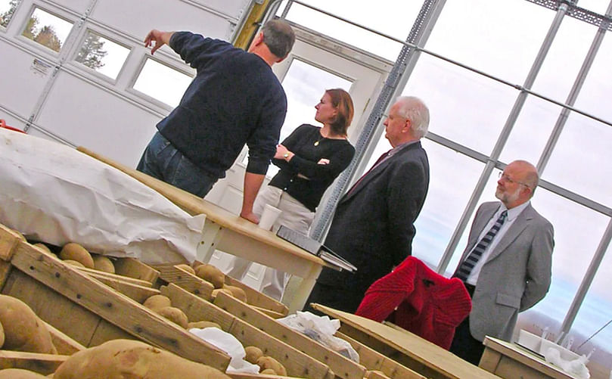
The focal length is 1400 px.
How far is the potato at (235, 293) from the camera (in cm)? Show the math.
Edge pixels: (223, 285), (247, 299)
Actual size ≈ 9.6 cm
Apparent size = √((247 − 223)² + (299 − 285)²) = 28 px
Depth = focal length × actual size ÷ apparent size = 1400 × 9.6 ÷ 28 = 480.0 cm
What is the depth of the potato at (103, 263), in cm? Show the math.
Edge pixels: (93, 261), (114, 267)
Actual size ≈ 6.3 cm
Apparent size = √((114 − 93)² + (267 − 261)²) = 22 px
Depth = focal length × actual size ÷ apparent size = 1400 × 6.3 ÷ 22 = 400.9 cm
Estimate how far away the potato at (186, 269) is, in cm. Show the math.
Edge pixels: (174, 265), (195, 274)
Actual size ≈ 7.6 cm
Apparent size = √((195 − 174)² + (274 − 265)²) = 23 px
Depth = focal length × actual size ÷ apparent size = 1400 × 7.6 ÷ 23 = 462.6 cm
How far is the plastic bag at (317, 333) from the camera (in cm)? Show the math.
Edge pixels: (277, 319), (359, 361)
Actual size ≈ 30.8 cm
Apparent size = √((359 − 277)² + (361 − 319)²) = 92 px
Depth = focal length × actual size ÷ apparent size = 1400 × 30.8 ÷ 92 = 468.7 cm
